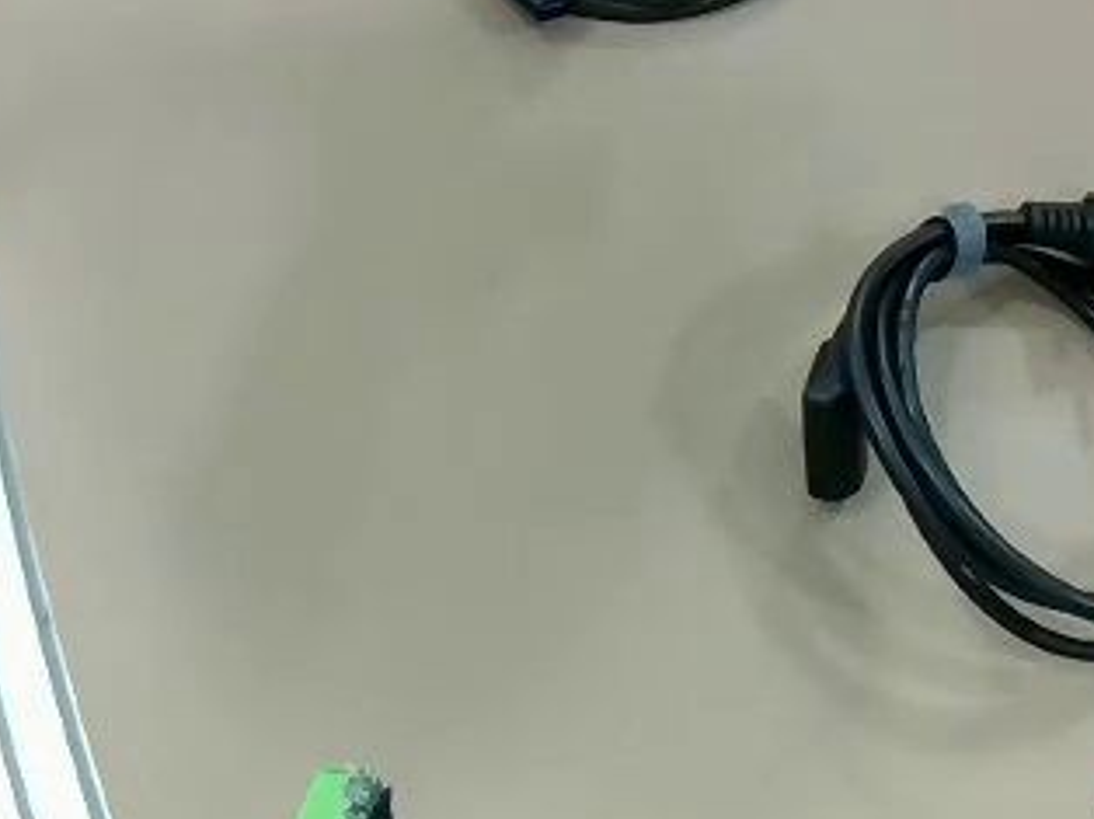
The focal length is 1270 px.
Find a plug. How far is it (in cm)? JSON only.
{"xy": [830, 416], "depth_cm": 35.3}
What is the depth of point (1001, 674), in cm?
36.1
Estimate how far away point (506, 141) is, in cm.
40.5
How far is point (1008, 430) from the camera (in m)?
0.390
